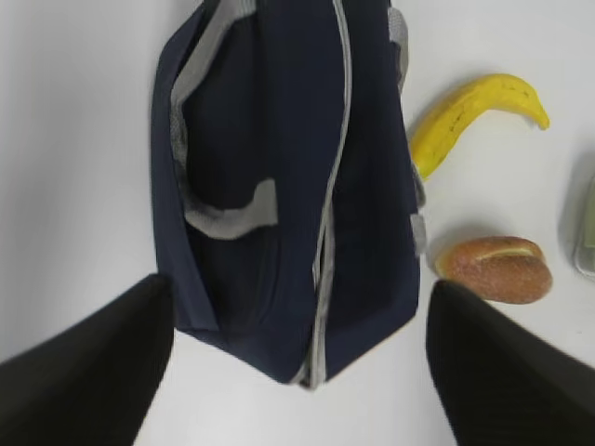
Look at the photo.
**After spinning the image half a turn, is the banana on the right-hand side?**
no

**Suppose the picture is rotated 270 degrees clockwise. Is the banana then in the bottom or top half?**
top

